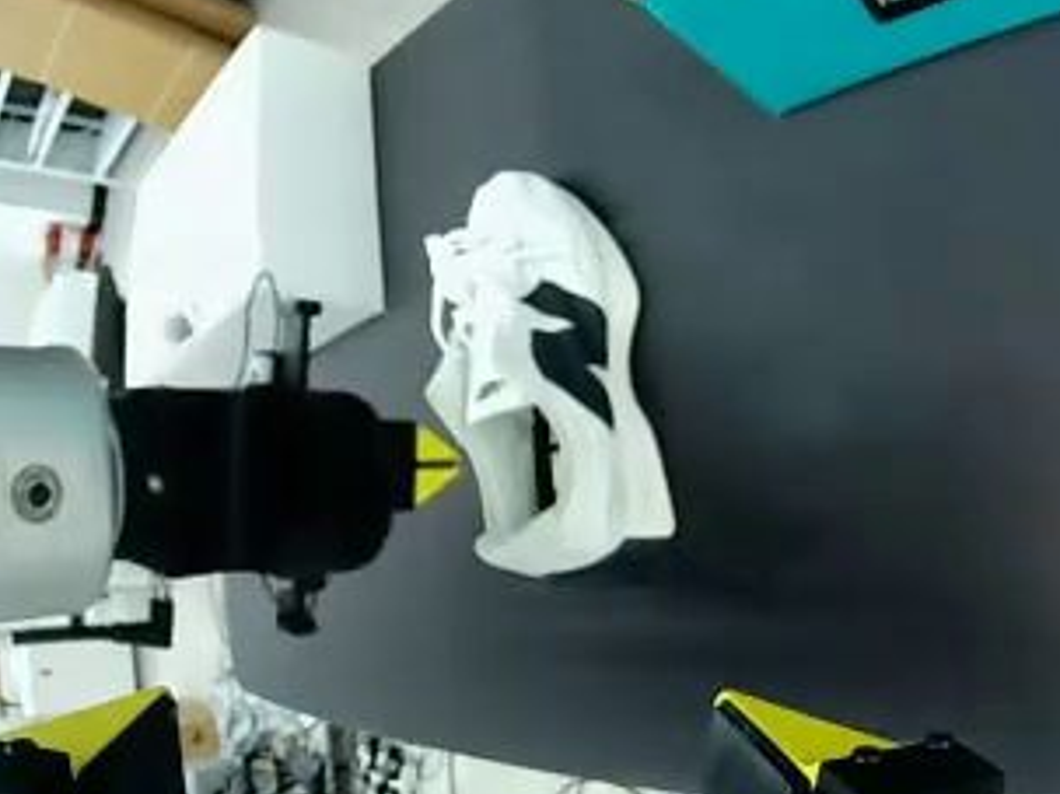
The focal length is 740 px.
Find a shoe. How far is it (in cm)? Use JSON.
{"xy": [533, 302], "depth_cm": 45.7}
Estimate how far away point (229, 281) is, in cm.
64.7
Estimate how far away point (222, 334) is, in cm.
71.0
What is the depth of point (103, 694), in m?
3.440
